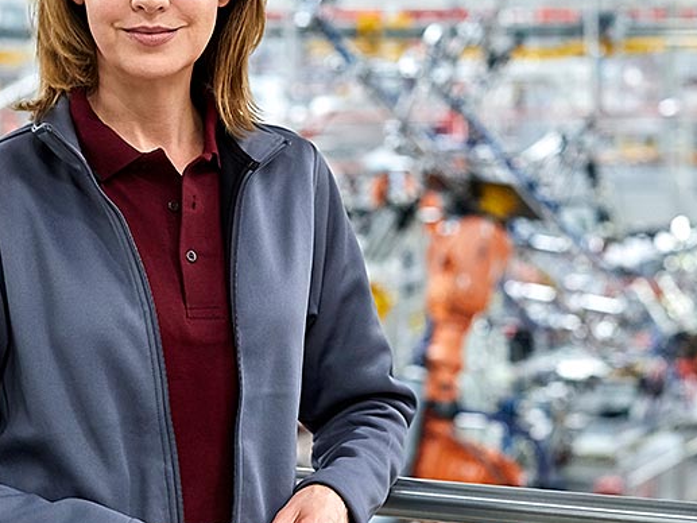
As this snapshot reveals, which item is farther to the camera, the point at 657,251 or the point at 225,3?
the point at 657,251

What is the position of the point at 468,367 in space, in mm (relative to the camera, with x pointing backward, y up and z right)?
(-9170, -535, 607)

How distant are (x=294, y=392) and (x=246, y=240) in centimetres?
16

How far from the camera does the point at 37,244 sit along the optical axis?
66.9 inches

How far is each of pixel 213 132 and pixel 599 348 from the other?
303 inches

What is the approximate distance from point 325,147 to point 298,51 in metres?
2.42

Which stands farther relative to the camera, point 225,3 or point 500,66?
point 500,66

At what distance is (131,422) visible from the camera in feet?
5.54

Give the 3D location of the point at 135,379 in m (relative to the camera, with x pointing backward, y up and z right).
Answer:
(-1.68, -0.11, -0.20)

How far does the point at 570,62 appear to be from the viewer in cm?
1707

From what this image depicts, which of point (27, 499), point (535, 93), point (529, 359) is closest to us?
point (27, 499)

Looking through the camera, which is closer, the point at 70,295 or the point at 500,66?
the point at 70,295

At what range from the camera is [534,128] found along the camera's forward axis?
1789cm

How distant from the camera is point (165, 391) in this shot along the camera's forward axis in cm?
169

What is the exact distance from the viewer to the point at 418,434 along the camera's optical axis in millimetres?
9034

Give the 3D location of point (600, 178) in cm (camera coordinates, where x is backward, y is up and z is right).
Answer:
(-1109, 51, 155)

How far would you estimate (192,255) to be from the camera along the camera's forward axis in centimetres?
173

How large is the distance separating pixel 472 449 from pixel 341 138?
297cm

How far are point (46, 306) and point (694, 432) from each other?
10.7m

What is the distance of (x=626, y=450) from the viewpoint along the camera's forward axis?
32.9 ft

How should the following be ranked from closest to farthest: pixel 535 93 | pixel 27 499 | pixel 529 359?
pixel 27 499 < pixel 529 359 < pixel 535 93

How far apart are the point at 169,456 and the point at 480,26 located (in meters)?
8.74

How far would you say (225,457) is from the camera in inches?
68.4
